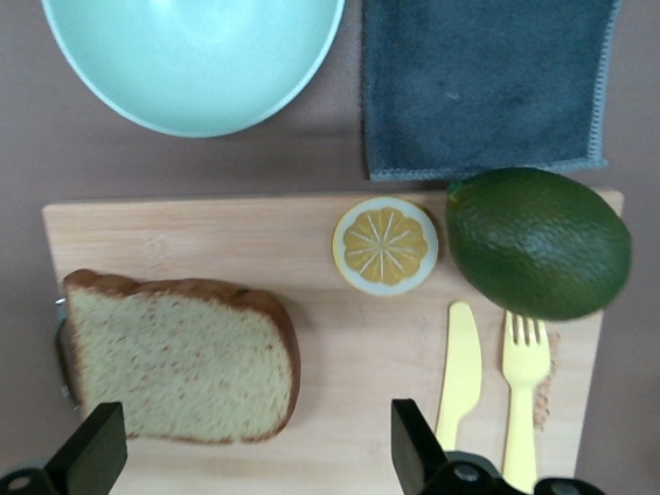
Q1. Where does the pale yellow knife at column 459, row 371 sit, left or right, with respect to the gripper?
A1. Right.

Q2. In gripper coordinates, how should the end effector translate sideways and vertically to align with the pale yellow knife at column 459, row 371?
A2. Right 11.6 centimeters and down 3.2 centimeters.

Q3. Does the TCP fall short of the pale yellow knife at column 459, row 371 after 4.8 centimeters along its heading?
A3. Yes.

